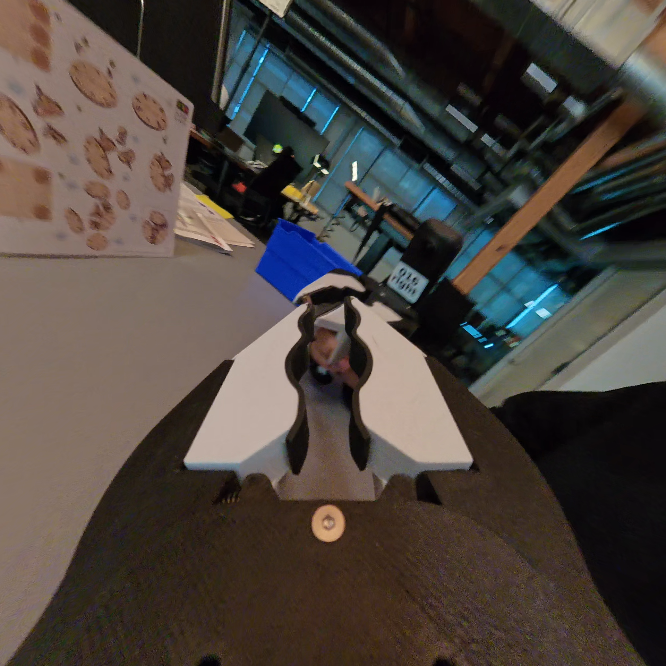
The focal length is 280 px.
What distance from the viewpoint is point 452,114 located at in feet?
12.404

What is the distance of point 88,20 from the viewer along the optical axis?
199 mm

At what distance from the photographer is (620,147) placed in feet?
8.024

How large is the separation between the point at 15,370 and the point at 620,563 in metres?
0.421

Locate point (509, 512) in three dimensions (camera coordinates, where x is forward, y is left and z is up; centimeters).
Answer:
(5.6, -3.5, -3.6)

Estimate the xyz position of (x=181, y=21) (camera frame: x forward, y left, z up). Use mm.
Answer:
(280, 152, 312)

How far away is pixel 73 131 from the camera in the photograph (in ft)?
0.694

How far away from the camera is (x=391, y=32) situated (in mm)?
3766

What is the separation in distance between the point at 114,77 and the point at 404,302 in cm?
31.6

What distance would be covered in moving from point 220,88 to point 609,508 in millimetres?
609

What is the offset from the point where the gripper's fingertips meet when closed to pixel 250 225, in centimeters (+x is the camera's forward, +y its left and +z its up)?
(235.8, 73.7, 95.0)

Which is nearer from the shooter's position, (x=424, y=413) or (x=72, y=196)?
(x=424, y=413)

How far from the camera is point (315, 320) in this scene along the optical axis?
182 millimetres

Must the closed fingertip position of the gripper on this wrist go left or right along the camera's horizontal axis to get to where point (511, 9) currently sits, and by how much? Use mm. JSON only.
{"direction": "right", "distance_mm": 1214}

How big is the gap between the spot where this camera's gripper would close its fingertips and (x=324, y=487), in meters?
0.154

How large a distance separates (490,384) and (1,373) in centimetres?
420.2

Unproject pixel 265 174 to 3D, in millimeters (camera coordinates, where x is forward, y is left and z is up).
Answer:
(2108, 509, 1197)

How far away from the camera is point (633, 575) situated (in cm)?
20.3

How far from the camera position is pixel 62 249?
0.230 m

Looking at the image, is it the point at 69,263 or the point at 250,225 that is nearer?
the point at 69,263

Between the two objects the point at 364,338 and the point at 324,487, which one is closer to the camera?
the point at 364,338

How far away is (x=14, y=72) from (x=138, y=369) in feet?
0.653

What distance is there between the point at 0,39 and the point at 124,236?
5.49 inches

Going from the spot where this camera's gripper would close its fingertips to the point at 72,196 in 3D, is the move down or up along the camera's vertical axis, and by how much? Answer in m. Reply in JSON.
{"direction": "up", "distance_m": 0.095}

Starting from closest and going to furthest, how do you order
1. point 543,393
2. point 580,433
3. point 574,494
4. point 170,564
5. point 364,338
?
point 170,564 → point 364,338 → point 574,494 → point 580,433 → point 543,393

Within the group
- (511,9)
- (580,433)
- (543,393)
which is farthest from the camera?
(511,9)

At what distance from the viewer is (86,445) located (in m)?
0.142
